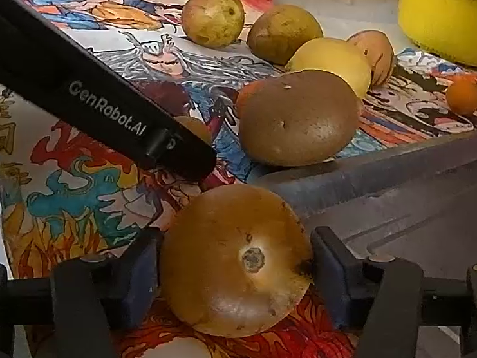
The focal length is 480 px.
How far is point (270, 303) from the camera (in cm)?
13.4
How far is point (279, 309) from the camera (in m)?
0.136
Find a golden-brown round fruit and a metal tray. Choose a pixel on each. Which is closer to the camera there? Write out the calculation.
Golden-brown round fruit: pixel (237, 247), depth ≈ 13.5 cm
Metal tray: pixel (448, 203), depth ≈ 25.8 cm
Compare the depths: 13.5 < 25.8
Closer to the camera: golden-brown round fruit
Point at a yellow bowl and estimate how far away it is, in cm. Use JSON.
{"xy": [462, 29], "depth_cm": 57.6}
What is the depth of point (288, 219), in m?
0.142
